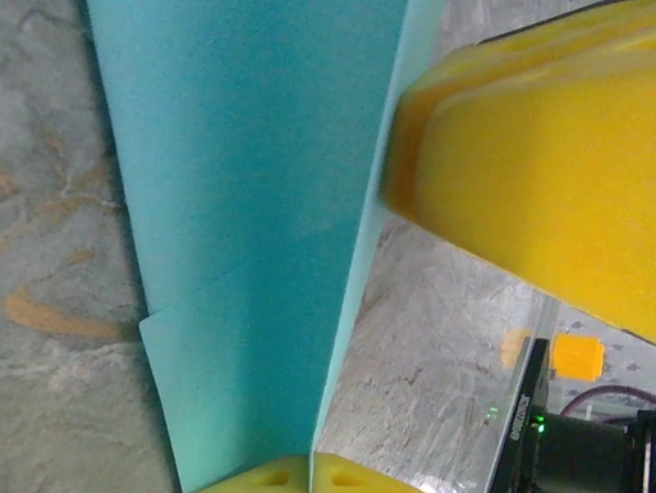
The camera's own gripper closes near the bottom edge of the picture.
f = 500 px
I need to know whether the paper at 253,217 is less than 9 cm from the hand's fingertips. Yes
